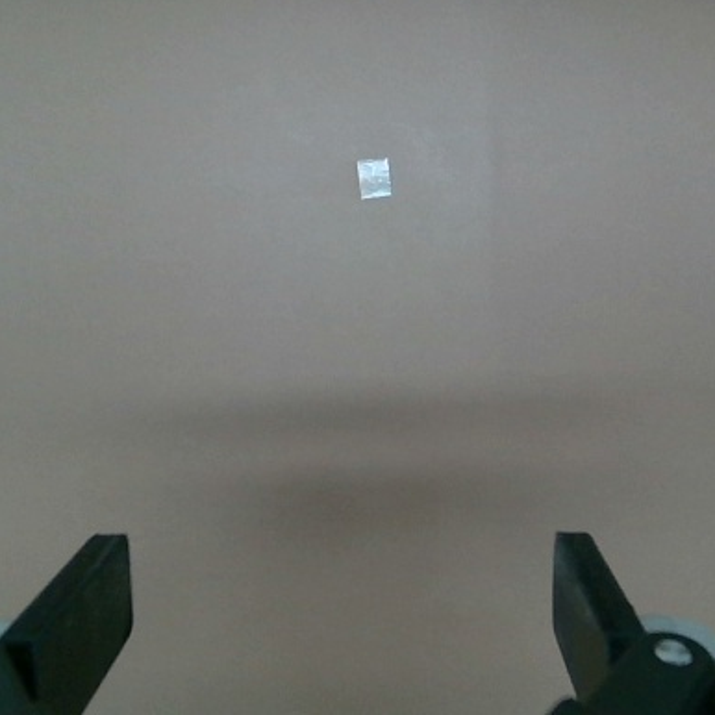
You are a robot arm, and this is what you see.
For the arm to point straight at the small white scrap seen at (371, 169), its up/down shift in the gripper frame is 112 millimeters up.
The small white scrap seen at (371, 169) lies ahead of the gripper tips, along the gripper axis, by 406 millimeters.
